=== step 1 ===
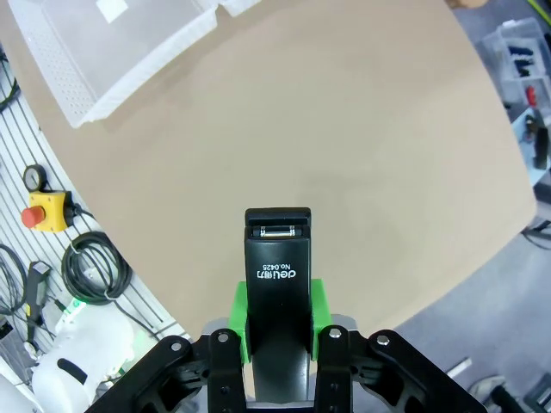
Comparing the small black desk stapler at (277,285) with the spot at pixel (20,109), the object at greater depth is the spot at pixel (20,109).
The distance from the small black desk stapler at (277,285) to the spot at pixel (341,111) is 0.303 m.
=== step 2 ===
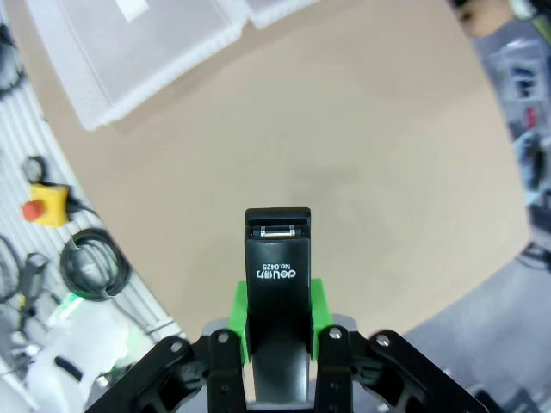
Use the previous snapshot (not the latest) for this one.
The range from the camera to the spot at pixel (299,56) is 0.350 m.
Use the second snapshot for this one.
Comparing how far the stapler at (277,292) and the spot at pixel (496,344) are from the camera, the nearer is the stapler at (277,292).
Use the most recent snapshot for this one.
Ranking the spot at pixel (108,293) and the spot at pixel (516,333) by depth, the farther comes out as the spot at pixel (516,333).
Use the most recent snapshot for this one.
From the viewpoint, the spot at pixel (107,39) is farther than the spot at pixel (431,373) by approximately 0.249 m.
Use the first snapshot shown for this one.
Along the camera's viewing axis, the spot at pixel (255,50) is 0.348 m out.
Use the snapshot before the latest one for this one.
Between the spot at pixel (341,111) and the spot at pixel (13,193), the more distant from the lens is the spot at pixel (13,193).
